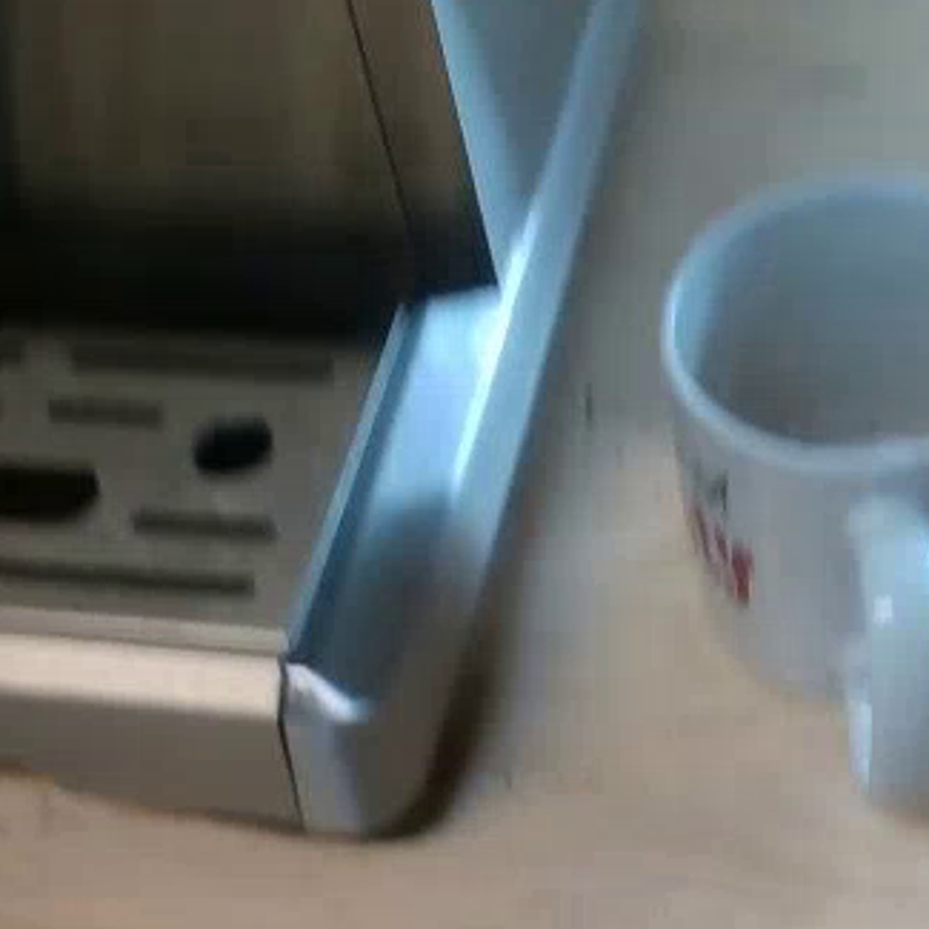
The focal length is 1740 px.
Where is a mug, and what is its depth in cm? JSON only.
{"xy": [873, 413], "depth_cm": 42.3}
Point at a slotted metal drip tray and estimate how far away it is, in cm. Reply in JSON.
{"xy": [112, 498], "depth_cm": 39.7}
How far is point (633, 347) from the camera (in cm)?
48.1
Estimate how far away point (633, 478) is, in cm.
45.6
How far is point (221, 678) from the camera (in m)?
0.37
